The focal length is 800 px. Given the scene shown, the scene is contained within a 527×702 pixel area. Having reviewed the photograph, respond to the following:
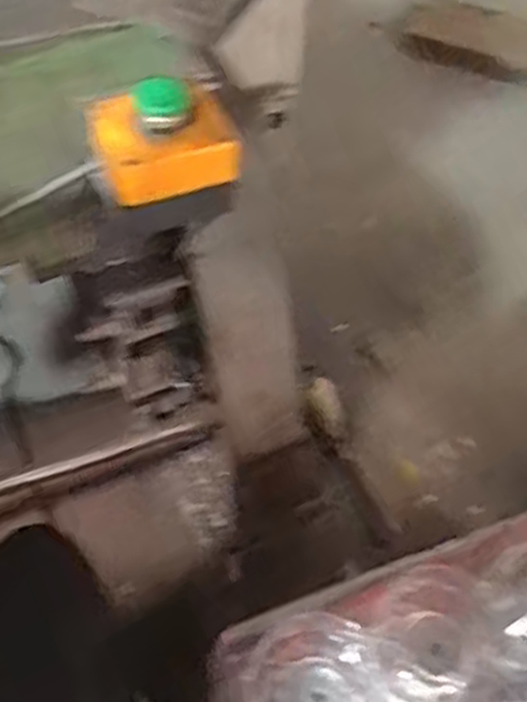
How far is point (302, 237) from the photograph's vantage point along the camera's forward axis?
136.8 cm

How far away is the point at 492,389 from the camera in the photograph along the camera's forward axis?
134.7 centimetres

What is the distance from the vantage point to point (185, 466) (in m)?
1.162

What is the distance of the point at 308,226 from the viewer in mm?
1377

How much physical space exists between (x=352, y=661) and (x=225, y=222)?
1.348ft

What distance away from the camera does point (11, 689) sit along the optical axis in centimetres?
64.8

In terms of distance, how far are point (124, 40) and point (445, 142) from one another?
136.1 cm

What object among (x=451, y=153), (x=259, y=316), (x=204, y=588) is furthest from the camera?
(x=451, y=153)

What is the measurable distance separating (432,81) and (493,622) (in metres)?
1.342

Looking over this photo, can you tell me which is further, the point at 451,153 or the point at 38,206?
the point at 451,153

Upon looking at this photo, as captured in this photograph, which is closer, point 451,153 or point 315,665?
point 315,665

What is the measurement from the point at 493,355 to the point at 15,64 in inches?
39.88

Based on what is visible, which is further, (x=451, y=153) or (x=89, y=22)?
(x=451, y=153)

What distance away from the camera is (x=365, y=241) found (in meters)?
1.470

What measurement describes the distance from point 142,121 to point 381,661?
472mm

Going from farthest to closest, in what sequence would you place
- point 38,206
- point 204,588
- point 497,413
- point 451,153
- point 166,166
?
1. point 451,153
2. point 497,413
3. point 204,588
4. point 38,206
5. point 166,166

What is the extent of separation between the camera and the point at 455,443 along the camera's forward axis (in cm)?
125.1

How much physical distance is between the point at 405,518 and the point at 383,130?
3.210ft

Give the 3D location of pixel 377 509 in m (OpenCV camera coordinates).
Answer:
(0.166, 0.228, 1.172)

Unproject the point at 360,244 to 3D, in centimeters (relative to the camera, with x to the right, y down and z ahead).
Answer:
(17.8, -19.5, 145.5)

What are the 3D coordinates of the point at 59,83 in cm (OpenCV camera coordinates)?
(-13.9, -18.1, 53.8)

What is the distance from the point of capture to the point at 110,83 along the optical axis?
55.1 cm

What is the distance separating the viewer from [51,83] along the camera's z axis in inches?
21.09
